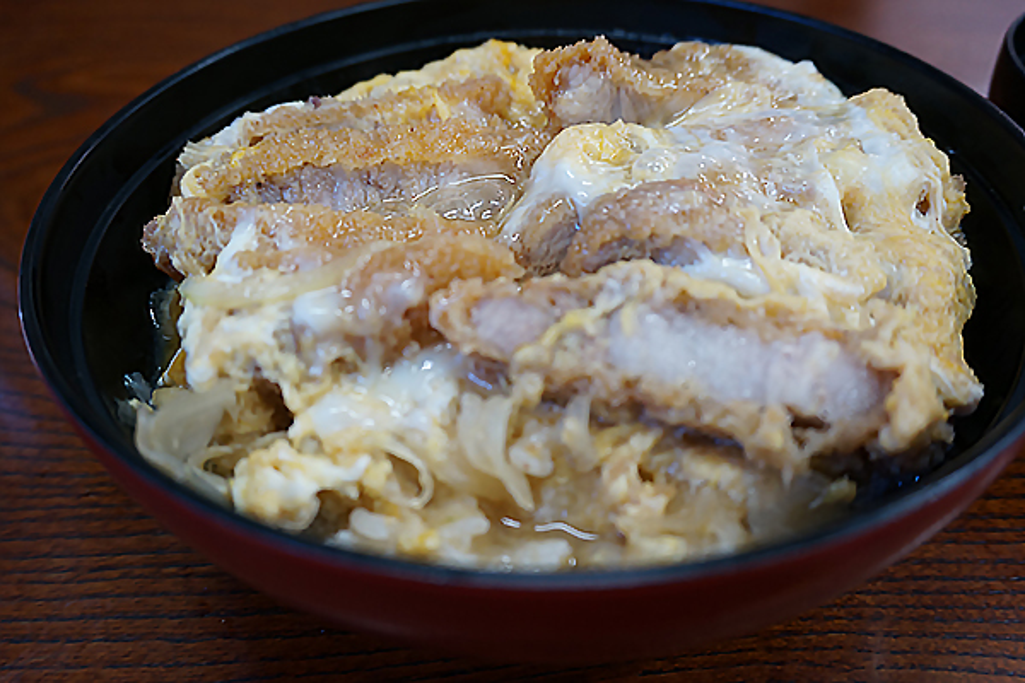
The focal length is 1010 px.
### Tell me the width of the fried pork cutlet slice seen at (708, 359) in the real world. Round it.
Roughly 2 cm.

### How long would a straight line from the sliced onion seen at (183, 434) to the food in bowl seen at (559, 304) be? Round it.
Estimated: 7 cm.

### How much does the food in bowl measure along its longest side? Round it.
Looks like 13 cm.

